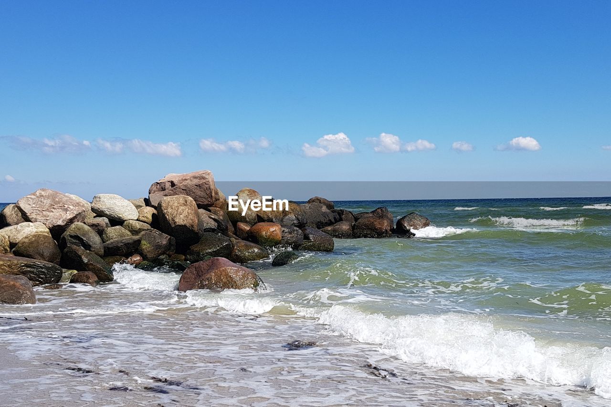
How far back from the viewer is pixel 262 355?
238 inches

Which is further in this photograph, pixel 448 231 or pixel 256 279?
pixel 448 231

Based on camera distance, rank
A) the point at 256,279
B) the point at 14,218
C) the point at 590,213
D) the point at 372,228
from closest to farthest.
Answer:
the point at 256,279 → the point at 14,218 → the point at 372,228 → the point at 590,213

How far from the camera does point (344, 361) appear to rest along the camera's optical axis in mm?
5867

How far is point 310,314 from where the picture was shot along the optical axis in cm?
849

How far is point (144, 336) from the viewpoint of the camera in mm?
6934

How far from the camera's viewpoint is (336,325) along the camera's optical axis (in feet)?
25.2

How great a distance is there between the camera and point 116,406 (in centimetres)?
428

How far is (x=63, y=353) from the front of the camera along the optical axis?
596 centimetres

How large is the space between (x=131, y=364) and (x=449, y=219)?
1202 inches

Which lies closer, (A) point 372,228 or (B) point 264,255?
(B) point 264,255

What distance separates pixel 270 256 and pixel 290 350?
994 centimetres

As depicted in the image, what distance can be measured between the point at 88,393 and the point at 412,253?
13.5 meters

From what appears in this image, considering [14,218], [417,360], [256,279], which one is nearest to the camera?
[417,360]

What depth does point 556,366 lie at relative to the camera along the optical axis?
558 centimetres

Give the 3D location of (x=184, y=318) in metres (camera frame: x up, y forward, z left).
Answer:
(-1.89, 8.21, 1.99)

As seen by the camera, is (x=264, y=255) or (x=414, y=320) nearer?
(x=414, y=320)

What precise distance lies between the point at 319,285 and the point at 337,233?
11.6 m

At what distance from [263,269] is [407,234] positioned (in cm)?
1080

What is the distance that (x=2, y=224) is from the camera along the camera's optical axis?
14656mm

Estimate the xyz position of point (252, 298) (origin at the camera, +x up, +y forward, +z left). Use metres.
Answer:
(-1.80, 9.45, 1.01)

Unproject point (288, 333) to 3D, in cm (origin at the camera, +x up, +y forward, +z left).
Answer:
(-189, 724, 25)

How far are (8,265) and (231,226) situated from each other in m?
8.01
